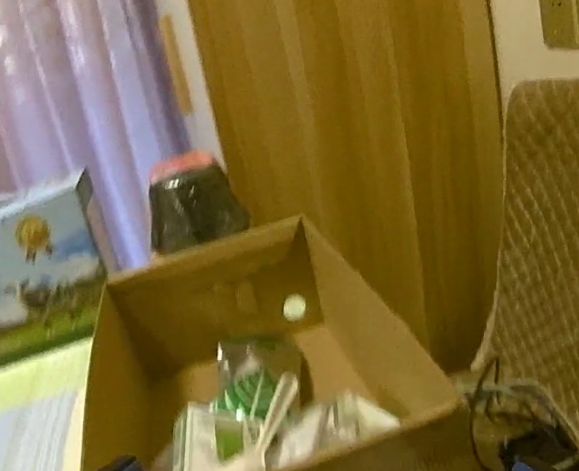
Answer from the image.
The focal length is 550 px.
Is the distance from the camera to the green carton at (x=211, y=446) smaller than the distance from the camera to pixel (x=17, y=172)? Yes
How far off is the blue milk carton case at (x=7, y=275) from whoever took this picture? About 65.0cm
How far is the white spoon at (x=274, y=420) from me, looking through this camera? About 38.6cm
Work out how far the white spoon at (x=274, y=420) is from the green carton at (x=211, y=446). About 6.6cm
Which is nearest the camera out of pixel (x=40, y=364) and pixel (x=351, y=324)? Pixel (x=351, y=324)
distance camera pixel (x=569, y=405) About 77.9cm
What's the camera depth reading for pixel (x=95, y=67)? About 147.6cm
